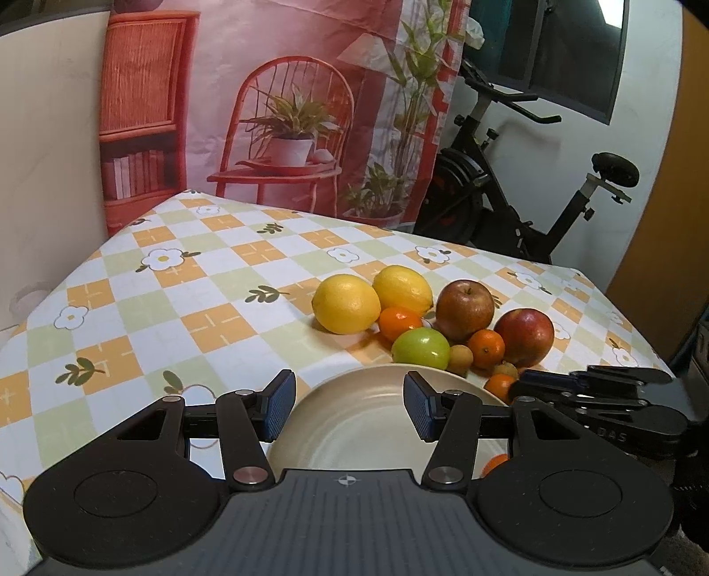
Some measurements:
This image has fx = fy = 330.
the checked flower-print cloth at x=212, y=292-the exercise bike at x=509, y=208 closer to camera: the checked flower-print cloth
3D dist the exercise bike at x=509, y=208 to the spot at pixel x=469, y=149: 38.1 cm
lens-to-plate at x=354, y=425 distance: 22.2 cm
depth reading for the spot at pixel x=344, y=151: 100.7 cm
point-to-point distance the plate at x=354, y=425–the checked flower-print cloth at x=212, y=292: 20.5 cm
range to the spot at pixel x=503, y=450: 21.6 cm
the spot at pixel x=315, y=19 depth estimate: 65.3 cm
